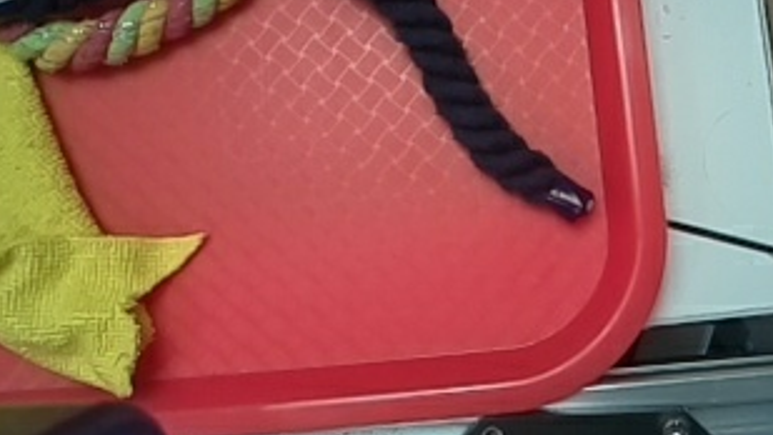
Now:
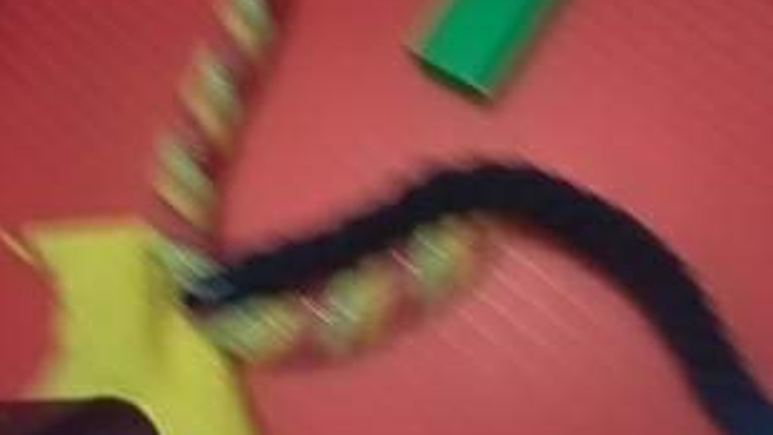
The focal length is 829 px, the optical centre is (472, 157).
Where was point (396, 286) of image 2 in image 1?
[174, 6]
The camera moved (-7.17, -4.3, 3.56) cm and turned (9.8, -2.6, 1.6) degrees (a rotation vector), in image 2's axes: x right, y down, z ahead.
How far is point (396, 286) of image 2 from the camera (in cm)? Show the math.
In image 1: (174, 6)
Lens distortion: small
Corrected for the turn = (174, 6) rotated by (-9.8, 2.6, -1.6) degrees = (218, 158)
Shift in x = 218 - 396 = -178 px
Pixels from centre = 218 - 472 = -254 px
Depth = (focal length · move right - pixels from centre · move ahead) / shift = (829 · (-7.17) - (-254) · 3.56) / (-178) = (-5943.93 - (-904.24)) / (-178) = -5039.69 / (-178) = 28.3 cm
